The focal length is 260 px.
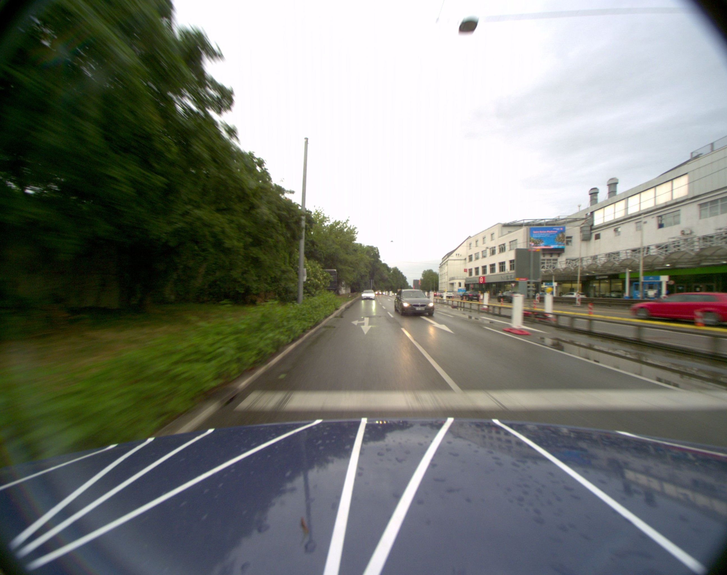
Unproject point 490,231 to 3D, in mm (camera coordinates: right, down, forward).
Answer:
(29866, -13948, 60921)

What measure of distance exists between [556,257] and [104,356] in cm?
5834

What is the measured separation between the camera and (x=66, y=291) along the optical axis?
30.0ft

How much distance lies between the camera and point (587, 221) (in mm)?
45268

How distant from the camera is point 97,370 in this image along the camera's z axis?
450cm

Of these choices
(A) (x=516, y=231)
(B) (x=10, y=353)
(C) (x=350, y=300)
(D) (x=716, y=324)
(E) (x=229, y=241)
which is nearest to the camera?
(B) (x=10, y=353)

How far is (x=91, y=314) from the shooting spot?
31.2 ft

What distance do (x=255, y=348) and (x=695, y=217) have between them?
48225 mm

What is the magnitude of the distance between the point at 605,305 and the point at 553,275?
2187 cm

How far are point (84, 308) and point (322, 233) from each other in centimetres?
3048

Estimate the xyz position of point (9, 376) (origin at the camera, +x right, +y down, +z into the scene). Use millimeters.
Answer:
(-5855, 1416, 4205)

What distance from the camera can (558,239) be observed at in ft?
150

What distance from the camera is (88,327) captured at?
7.91 metres

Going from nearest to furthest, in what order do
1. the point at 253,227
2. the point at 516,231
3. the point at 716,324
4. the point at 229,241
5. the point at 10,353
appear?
the point at 10,353, the point at 229,241, the point at 253,227, the point at 716,324, the point at 516,231

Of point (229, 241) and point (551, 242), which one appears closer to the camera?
point (229, 241)

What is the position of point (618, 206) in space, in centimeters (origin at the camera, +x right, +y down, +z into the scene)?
(3985, -1313, 4004)

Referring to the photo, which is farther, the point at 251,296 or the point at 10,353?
the point at 251,296

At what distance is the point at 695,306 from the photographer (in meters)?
10.9

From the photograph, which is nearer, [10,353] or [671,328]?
[10,353]

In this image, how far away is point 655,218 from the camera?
112 ft

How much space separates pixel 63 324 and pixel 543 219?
59.9m

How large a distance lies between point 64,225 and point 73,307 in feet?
25.9

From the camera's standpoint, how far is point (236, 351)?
175 inches
